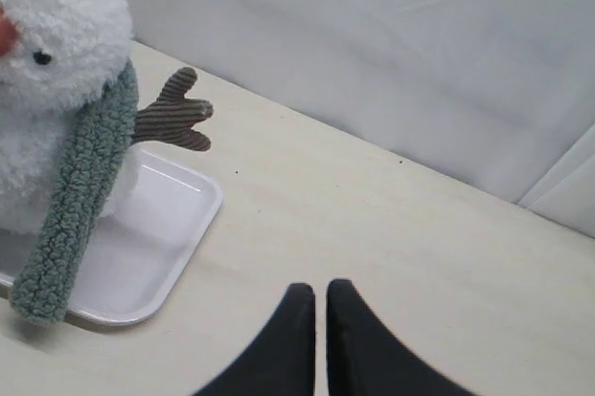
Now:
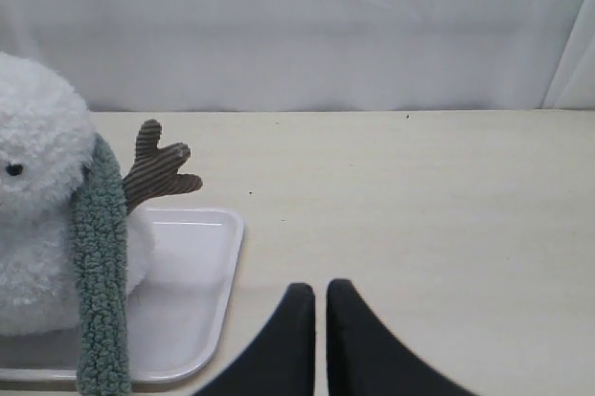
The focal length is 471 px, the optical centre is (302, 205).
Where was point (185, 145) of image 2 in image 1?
[210, 105]
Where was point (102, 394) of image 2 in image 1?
[34, 312]
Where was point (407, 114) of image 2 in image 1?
[401, 159]
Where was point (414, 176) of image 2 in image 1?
[390, 219]
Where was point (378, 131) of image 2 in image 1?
[371, 164]
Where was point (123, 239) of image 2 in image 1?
[115, 169]
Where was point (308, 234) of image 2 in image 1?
[279, 234]
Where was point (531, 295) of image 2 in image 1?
[458, 367]
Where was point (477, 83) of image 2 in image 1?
[472, 159]
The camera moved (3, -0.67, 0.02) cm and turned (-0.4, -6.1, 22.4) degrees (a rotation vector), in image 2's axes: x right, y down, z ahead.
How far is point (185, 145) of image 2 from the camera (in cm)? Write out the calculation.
Same point in image 1: (210, 105)
Lens distortion: small
Corrected for the turn = (210, 105) rotated by (0.4, 6.1, -22.4) degrees = (229, 136)
Parallax in x = 229 − 185 = 44 px
Pixels from centre = 229 − 302 = -73 px
Depth = (focal length × move right − pixels from centre × move ahead) / parallax = (471 × 3 − (-73) × 0.02) / 44 = (1413 − (-1.46)) / 44 = 1414.46 / 44 = 32.1 cm
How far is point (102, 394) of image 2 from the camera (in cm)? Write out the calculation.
Same point in image 1: (34, 312)
Lens distortion: small
Corrected for the turn = (34, 312) rotated by (0.4, 6.1, -22.4) degrees = (152, 384)
Parallax in x = 152 − 102 = 50 px
Pixels from centre = 152 − 302 = -150 px
Depth = (focal length × move right − pixels from centre × move ahead) / parallax = (471 × 3 − (-150) × 0.02) / 50 = (1413 − (-3)) / 50 = 1416 / 50 = 28.3 cm
